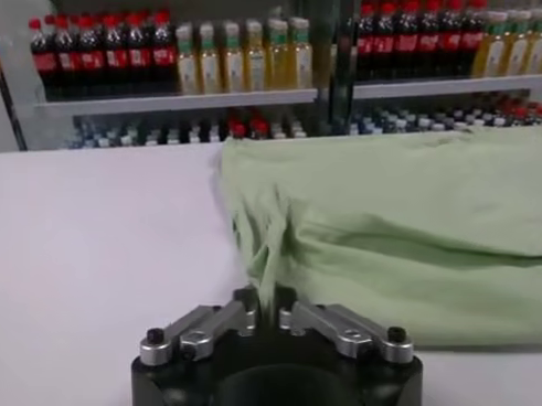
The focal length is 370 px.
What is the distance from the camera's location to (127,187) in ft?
1.262

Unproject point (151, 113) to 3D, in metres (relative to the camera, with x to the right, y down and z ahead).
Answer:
(-0.465, -0.349, 1.389)

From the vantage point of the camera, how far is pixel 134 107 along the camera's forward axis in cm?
110.9

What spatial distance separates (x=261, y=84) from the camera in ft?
3.833

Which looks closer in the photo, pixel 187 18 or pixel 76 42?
pixel 76 42

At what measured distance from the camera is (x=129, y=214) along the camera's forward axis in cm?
33.7

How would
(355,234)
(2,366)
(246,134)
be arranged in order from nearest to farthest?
(2,366) < (355,234) < (246,134)

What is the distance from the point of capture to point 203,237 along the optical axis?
308 millimetres

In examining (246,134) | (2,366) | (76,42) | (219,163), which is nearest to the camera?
(2,366)

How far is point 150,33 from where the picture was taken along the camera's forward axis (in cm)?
107.4

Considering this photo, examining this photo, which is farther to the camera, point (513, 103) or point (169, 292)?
point (513, 103)

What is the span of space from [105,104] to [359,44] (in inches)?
31.73

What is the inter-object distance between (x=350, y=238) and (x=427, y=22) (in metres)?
1.126

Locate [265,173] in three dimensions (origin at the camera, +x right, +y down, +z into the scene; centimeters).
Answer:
(-0.7, -3.2, 40.6)

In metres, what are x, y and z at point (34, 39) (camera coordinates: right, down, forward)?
(-0.704, -0.489, 1.031)

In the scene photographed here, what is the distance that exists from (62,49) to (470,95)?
4.815 feet

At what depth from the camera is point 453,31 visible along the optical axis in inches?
46.88

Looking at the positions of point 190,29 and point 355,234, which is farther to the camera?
point 190,29

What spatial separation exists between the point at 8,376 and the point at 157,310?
0.291ft

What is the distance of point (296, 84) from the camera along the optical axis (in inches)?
46.56

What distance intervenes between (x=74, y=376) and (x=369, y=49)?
1213mm

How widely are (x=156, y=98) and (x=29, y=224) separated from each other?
87.8 centimetres

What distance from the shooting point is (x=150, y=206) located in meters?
0.350
